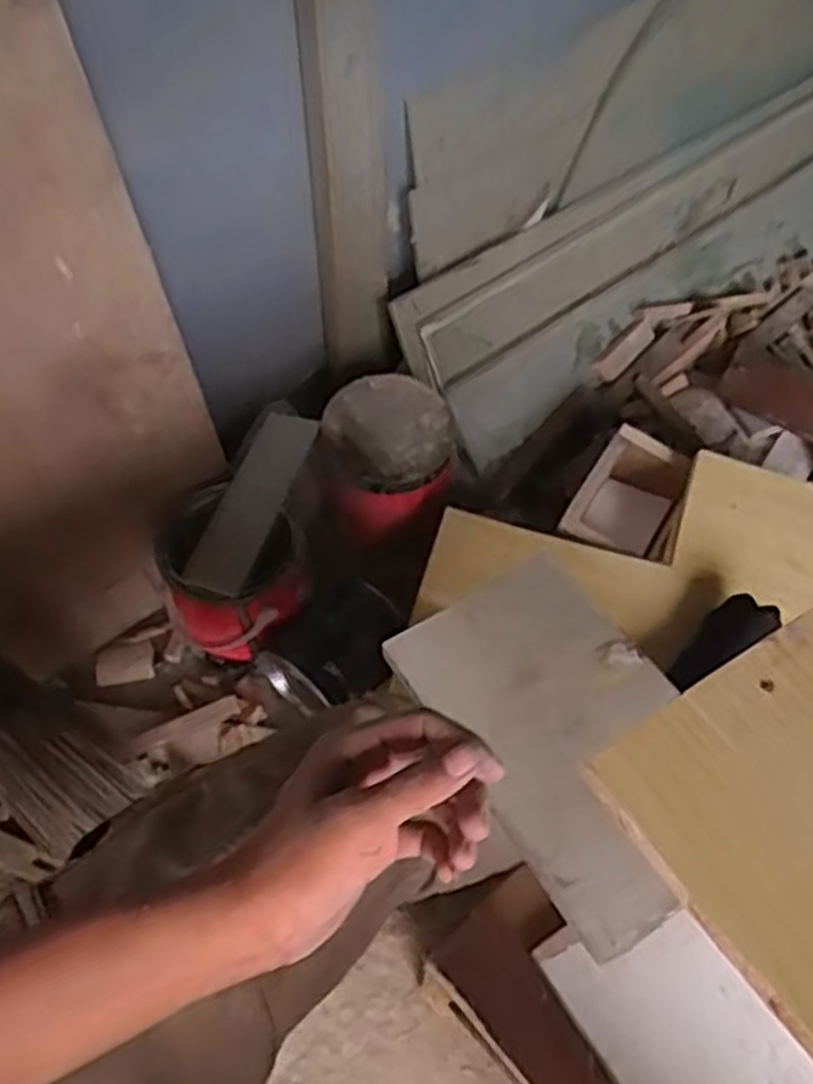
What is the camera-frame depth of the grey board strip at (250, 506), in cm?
97.1
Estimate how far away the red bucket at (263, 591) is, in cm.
99.1
